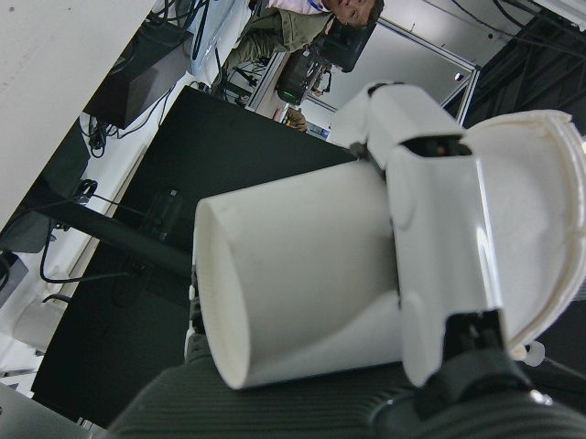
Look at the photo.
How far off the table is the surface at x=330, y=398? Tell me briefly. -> The surface at x=330, y=398 is 26.2 centimeters above the table.
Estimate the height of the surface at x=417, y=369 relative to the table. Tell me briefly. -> Measured up from the table, the surface at x=417, y=369 is at 27.1 centimeters.
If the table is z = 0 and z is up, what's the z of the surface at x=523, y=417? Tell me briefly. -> Measured up from the table, the surface at x=523, y=417 is at 28.1 centimeters.
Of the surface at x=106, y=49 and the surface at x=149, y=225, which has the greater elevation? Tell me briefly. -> Of the surface at x=106, y=49 and the surface at x=149, y=225, the surface at x=149, y=225 is higher.
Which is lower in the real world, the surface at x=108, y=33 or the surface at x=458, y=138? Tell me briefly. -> Of the surface at x=108, y=33 and the surface at x=458, y=138, the surface at x=108, y=33 is lower.
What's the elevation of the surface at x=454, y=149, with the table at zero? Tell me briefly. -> Relative to the table, the height of the surface at x=454, y=149 is 25.8 centimeters.
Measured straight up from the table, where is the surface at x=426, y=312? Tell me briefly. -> Measured up from the table, the surface at x=426, y=312 is at 26.5 centimeters.
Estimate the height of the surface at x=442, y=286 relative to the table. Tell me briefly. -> Relative to the table, the height of the surface at x=442, y=286 is 26.5 centimeters.
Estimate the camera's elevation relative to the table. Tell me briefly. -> The lens's height over the table is 22.6 centimeters.
